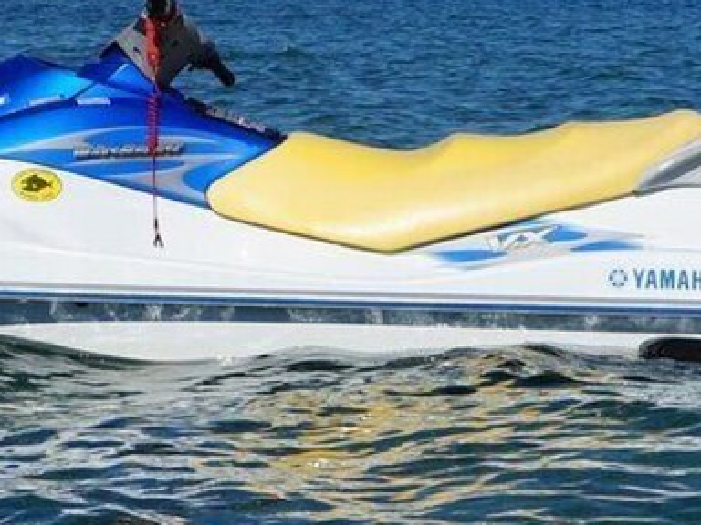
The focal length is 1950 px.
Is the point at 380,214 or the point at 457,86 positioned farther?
the point at 457,86

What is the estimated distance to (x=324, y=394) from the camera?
757cm

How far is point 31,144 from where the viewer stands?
805 cm

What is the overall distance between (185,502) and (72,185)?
2.06 metres

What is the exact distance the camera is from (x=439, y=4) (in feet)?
222

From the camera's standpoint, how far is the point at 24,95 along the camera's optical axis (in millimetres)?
8160

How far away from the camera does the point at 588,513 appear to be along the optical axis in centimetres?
634

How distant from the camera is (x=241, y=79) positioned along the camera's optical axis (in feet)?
86.6

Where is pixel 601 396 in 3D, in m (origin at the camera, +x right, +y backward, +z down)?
(0.97, -7.55, 0.52)

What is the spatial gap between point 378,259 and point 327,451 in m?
1.21

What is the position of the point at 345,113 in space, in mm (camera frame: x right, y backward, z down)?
(-47, -20005, -1531)

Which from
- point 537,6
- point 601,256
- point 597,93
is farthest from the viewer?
point 537,6

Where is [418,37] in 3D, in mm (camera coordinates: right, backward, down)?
(1409, -39981, -4646)

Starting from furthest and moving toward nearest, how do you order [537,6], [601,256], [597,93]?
[537,6] > [597,93] > [601,256]

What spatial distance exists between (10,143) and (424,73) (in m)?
19.2

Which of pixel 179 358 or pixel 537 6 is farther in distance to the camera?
pixel 537 6

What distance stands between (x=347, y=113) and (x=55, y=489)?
1371 centimetres

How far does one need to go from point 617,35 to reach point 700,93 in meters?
19.2

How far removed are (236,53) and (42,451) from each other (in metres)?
26.4

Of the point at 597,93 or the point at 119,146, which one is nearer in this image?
the point at 119,146

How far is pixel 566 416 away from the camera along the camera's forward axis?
288 inches

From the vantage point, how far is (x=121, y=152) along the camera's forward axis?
26.4ft

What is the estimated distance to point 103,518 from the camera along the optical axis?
6.22 metres
